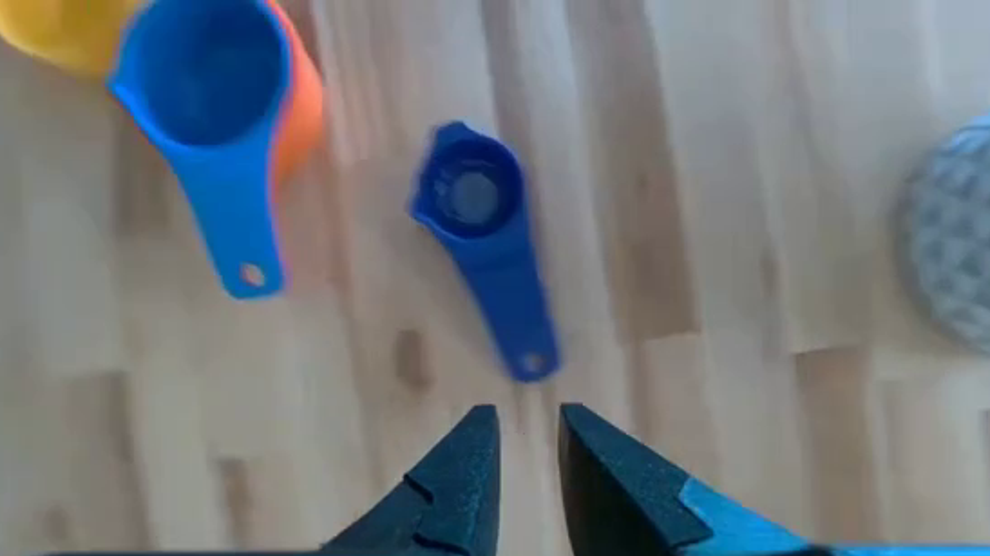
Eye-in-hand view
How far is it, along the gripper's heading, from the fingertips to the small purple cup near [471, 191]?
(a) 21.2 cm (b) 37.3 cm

(a)

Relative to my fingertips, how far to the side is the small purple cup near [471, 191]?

1.5 cm left.

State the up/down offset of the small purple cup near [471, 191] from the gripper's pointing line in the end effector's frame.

1.5 cm up.

